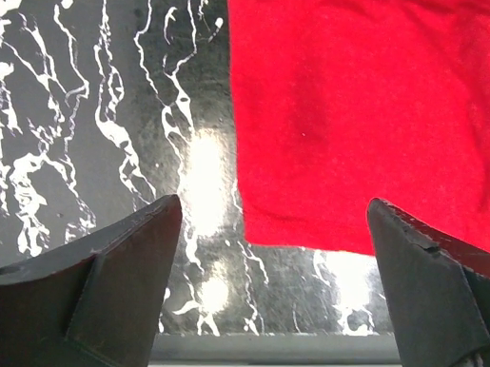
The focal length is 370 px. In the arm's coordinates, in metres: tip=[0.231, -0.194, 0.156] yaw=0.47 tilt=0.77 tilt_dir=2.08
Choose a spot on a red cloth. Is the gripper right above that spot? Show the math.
Red cloth: at (371, 68)
Going straight down, the gripper lands at: (282, 170)
Gap right in the picture ≈ 0.067 m
Gap up in the picture ≈ 0.079 m
Picture right, in the arm's axes = (cos(yaw), sin(yaw)) = (cos(0.47), sin(0.47)) = (0.892, 0.453)
Picture up, in the arm's axes = (-sin(yaw), cos(yaw)) = (-0.453, 0.892)
Move = gap right × picture right + gap up × picture up = 0.067 × (0.892, 0.453) + 0.079 × (-0.453, 0.892) = (0.024, 0.101) m
Goal = tip + move = (0.231, -0.194) + (0.024, 0.101) = (0.255, -0.093) m
Length of the move = √(0.024² + 0.101²) = 0.104 m
Lined up (within 0.02 m)? 0.104 ≥ 0.02, so no
